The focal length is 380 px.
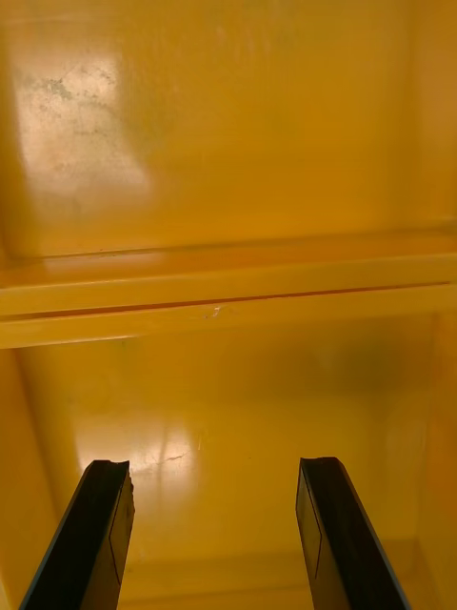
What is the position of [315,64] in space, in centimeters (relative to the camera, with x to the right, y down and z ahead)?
(5.7, -13.8, 22.0)

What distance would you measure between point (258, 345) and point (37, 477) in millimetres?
195

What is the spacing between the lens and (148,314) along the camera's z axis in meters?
0.19

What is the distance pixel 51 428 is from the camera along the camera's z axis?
0.28 m

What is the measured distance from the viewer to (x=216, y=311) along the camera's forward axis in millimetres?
194

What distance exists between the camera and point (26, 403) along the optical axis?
27.2cm

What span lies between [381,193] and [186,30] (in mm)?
155

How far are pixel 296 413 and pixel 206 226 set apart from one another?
0.15 meters

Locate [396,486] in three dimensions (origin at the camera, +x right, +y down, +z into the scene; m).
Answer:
(0.145, 0.156, 0.302)

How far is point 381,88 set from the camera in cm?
22.5

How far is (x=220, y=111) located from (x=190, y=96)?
0.76 inches

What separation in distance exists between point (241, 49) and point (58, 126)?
0.12m

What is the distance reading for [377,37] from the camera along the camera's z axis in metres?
0.22

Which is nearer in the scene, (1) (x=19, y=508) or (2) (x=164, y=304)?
(2) (x=164, y=304)

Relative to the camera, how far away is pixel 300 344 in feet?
0.88

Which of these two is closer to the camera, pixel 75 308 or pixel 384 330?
pixel 75 308

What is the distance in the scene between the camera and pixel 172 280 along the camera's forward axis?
7.51 inches

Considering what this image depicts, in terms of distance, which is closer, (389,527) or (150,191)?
(150,191)

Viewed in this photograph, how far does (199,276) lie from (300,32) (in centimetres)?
15.7

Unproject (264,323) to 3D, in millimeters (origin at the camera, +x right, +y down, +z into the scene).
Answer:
(23, 15, 197)

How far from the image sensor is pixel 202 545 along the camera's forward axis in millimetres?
313

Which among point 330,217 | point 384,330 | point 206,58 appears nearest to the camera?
point 206,58

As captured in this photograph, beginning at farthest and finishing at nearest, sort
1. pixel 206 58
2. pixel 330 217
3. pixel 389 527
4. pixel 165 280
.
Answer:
1. pixel 389 527
2. pixel 330 217
3. pixel 206 58
4. pixel 165 280
